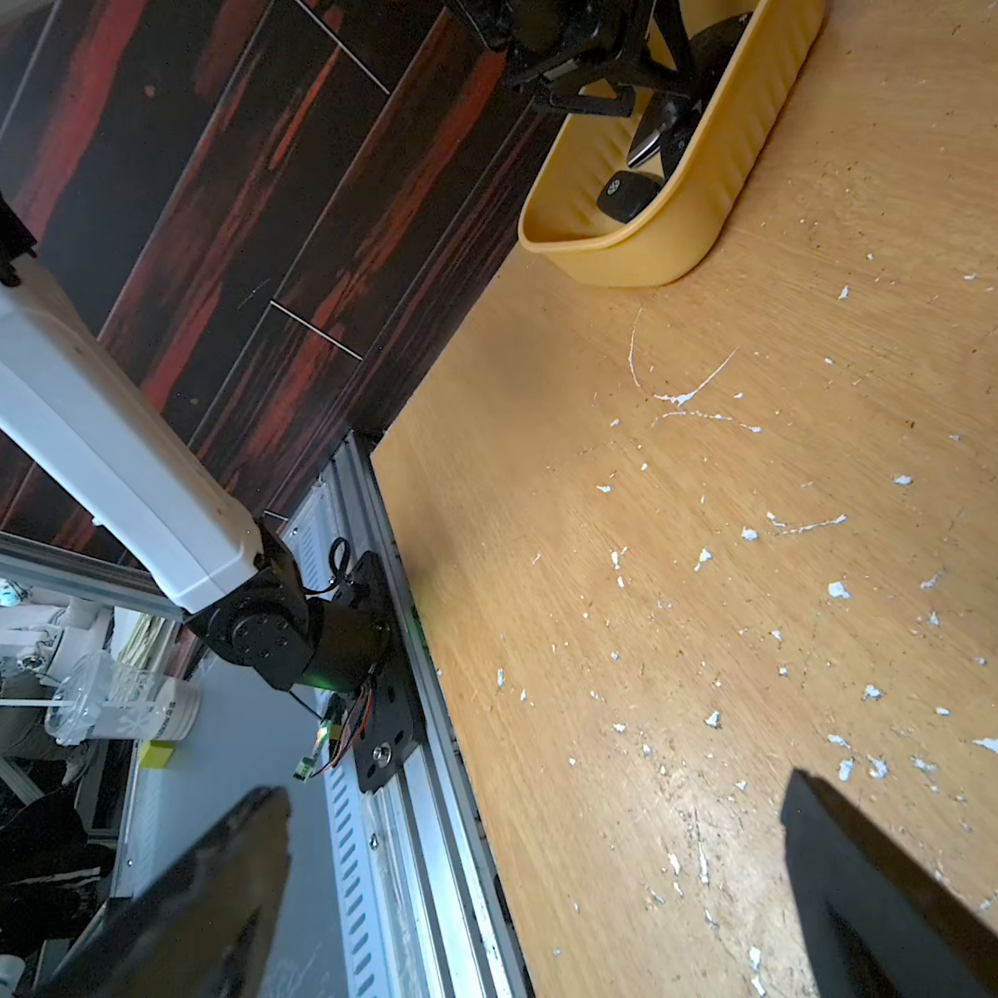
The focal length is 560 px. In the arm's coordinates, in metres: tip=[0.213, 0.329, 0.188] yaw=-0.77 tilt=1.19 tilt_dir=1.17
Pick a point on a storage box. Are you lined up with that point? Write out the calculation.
Storage box: at (665, 233)
Spot straight below the gripper: (857, 856)
Error right in the picture ~ -0.003 m
Error up in the picture ~ 0.306 m
Picture right, in the arm's axes = (cos(yaw), sin(yaw)) = (cos(-0.77), sin(-0.77)) = (0.718, -0.696)
Picture up, in the arm's axes = (-sin(yaw), cos(yaw)) = (0.696, 0.718)
Move = error right * picture right + error up * picture up = -0.003 * (0.718, -0.696) + 0.306 * (0.696, 0.718) = (0.211, 0.222) m
Target = tip + move = (0.213, 0.329) + (0.211, 0.222) = (0.424, 0.551) m
Distance to move = sqrt(0.211**2 + 0.222**2) = 0.306 m
Lined up (within 0.02 m)? 0.306 >= 0.02, so no
